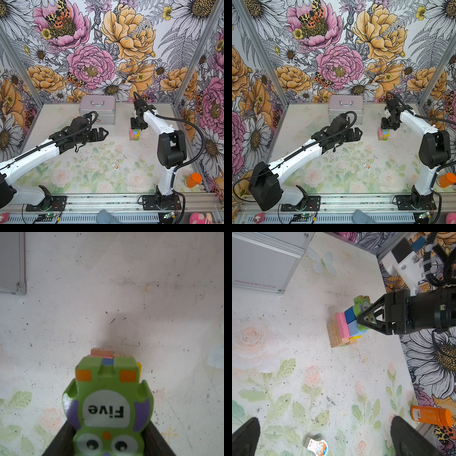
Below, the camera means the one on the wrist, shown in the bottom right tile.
Q1. Is the tower seen at column 344, row 330 sitting left or right of the fingertips?
A1. Right

Q2. Tell me whether the jaws would still fall short of the tower seen at column 344, row 330 once pushed 40 cm along their axis. (Y/N)
A2. N

